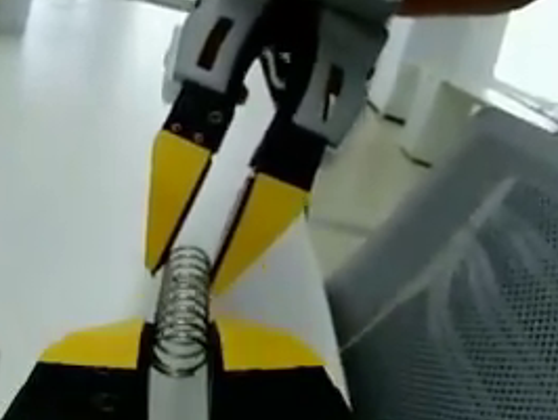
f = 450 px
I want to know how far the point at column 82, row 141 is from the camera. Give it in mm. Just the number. 376
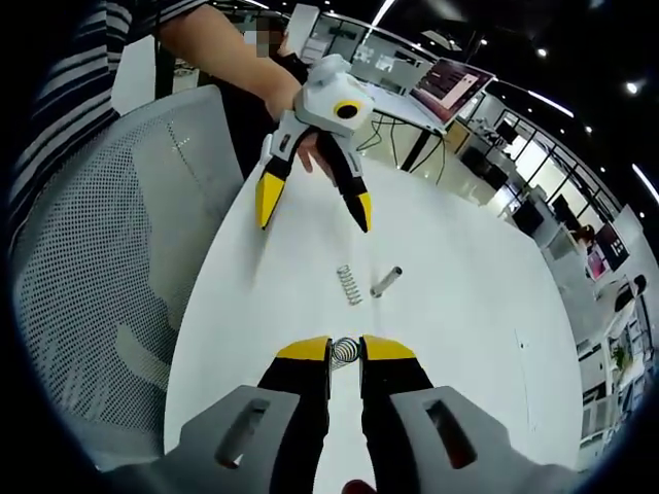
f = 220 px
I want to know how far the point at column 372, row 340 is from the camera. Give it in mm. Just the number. 103
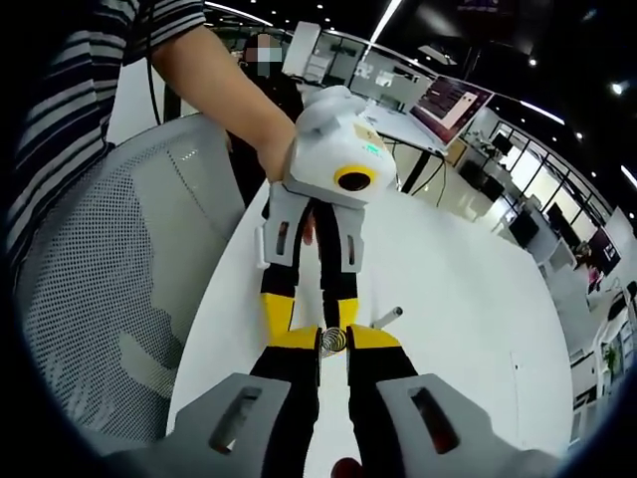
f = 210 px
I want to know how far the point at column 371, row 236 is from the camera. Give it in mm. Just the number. 385
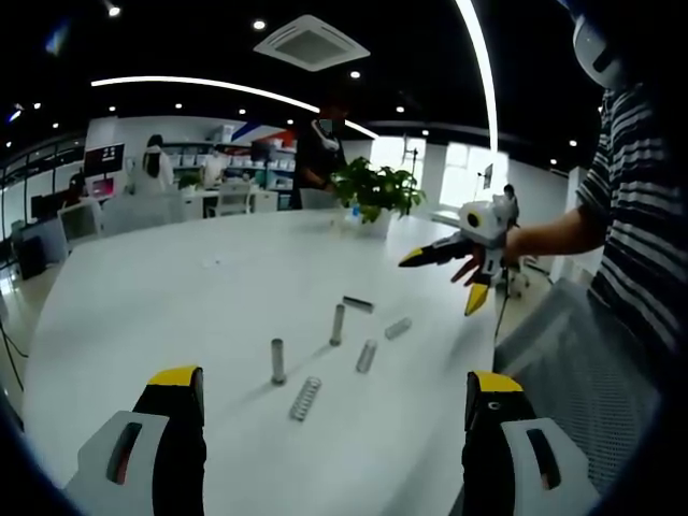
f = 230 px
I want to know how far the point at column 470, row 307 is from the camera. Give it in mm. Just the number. 245
